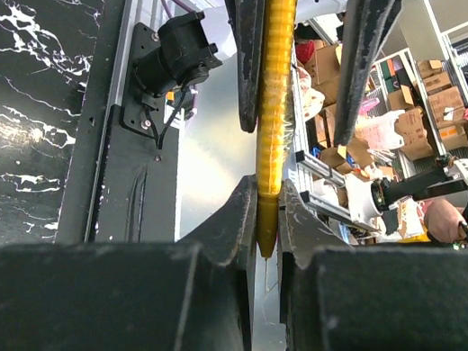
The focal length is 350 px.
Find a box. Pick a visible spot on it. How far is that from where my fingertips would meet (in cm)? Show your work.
Where the fingertips would meet: at (265, 183), depth ≈ 14.9 cm
Box: at (445, 103), depth ≈ 370.7 cm
Ahead = object depth - fingertip depth = 370.7 - 14.9 = 355.8 cm
Right of the fingertips ≈ 186.7 cm
Down from the fingertips ≈ -38.4 cm
Straight-line distance = √(ahead² + right² + down²) = √(355.8² + 186.7² + (-38.4)²) = 403.6 cm
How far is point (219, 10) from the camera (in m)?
0.47
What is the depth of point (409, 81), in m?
3.96
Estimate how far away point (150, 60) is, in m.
0.52
